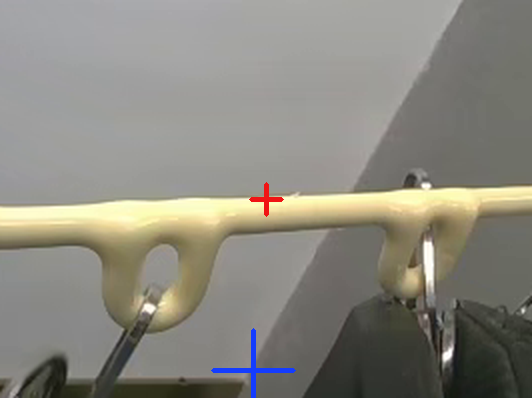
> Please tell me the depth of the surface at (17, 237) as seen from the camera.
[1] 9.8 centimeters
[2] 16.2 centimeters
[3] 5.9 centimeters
[1]
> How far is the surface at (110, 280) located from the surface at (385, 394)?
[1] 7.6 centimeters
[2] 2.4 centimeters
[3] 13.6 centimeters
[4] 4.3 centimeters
[4]
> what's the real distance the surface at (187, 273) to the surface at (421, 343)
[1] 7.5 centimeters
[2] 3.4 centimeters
[2]
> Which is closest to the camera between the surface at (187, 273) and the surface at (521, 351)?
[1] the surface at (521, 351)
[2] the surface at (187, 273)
[1]
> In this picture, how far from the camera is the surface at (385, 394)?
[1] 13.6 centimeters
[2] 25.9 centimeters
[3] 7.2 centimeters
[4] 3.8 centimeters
[3]
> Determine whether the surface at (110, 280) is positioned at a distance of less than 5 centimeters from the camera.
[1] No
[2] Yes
[1]
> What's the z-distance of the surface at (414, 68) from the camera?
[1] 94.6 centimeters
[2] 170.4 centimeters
[1]
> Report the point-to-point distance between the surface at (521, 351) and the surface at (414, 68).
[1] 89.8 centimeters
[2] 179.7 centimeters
[1]
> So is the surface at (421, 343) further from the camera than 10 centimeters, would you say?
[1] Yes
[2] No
[2]
